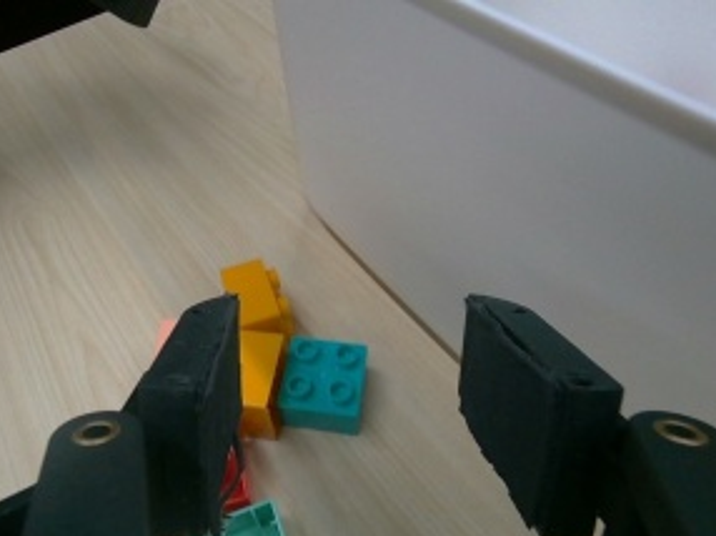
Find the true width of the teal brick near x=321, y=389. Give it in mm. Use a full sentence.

Width-wise, the teal brick near x=321, y=389 comes in at 31 mm.

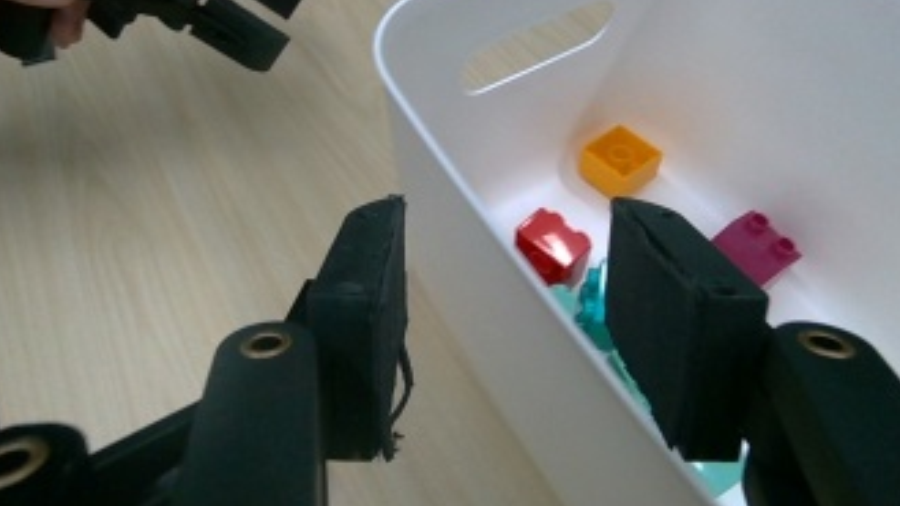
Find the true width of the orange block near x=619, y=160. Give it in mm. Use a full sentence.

Width-wise, the orange block near x=619, y=160 comes in at 38 mm.

